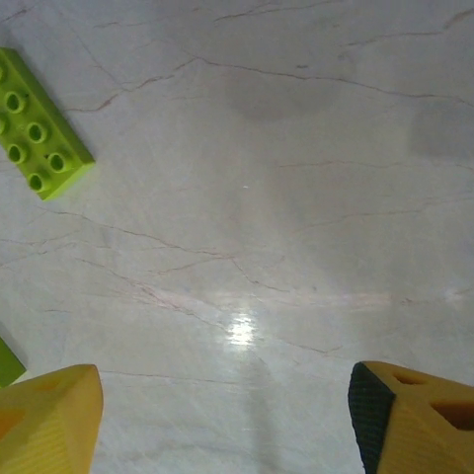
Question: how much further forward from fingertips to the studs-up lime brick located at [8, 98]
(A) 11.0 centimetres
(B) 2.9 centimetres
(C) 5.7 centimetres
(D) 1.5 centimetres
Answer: (A) 11.0 centimetres

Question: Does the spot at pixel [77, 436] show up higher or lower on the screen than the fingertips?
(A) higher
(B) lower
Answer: (B) lower

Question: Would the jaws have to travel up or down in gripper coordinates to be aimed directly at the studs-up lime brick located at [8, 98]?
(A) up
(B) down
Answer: (A) up

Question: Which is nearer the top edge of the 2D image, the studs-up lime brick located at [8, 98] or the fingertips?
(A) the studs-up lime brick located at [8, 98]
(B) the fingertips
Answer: (A) the studs-up lime brick located at [8, 98]

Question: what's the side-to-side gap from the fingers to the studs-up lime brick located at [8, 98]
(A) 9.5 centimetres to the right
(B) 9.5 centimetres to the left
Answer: (B) 9.5 centimetres to the left

